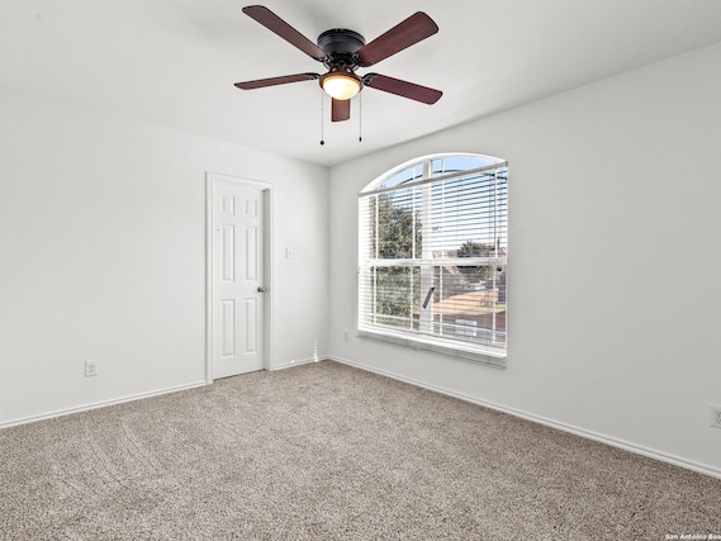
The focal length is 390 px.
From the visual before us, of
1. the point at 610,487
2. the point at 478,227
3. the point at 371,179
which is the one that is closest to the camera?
the point at 610,487

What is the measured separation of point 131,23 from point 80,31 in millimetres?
319

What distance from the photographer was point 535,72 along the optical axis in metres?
2.53

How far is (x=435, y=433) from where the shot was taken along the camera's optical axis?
8.99 ft

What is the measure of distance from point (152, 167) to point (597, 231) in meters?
3.65

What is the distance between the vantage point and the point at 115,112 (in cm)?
327

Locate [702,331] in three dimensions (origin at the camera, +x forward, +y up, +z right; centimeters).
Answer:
(223, -35, 198)

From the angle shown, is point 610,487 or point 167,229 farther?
point 167,229

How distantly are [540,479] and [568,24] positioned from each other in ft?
8.01

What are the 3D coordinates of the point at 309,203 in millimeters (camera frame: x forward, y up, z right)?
(4749, 811, -605)

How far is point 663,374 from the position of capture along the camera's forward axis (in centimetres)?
237

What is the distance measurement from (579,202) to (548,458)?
1721 millimetres

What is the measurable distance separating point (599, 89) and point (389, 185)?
83.4 inches

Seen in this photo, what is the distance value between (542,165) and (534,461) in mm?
2065

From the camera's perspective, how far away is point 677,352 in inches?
91.2

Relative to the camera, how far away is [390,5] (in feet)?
6.29

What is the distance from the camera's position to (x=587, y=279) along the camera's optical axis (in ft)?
8.86

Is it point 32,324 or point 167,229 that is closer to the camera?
point 32,324

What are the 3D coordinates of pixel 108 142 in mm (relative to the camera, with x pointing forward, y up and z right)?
(3299, 1061, -2085)

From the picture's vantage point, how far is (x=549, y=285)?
9.52ft

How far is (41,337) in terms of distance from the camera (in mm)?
3023

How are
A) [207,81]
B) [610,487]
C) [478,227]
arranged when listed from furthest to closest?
1. [478,227]
2. [207,81]
3. [610,487]

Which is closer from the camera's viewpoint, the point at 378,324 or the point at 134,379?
the point at 134,379
